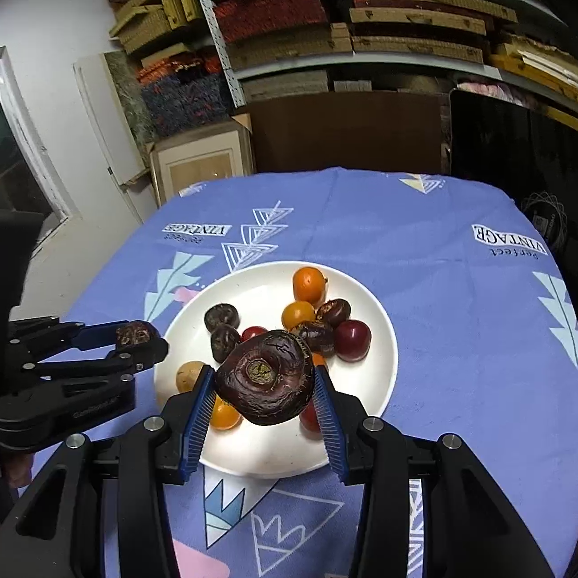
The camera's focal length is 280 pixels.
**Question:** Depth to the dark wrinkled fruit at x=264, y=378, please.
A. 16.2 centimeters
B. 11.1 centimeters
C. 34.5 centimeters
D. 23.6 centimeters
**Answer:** B.

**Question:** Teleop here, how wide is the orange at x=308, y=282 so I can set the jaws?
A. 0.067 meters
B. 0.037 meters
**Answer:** B.

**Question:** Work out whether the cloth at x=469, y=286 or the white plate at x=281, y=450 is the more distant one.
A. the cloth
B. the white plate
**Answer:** A.

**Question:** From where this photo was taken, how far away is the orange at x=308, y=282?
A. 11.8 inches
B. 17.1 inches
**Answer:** A.

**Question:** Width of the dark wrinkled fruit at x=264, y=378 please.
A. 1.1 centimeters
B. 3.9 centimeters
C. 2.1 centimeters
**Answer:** B.

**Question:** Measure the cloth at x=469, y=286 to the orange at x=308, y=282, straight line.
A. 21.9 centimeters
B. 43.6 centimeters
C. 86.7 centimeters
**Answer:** A.

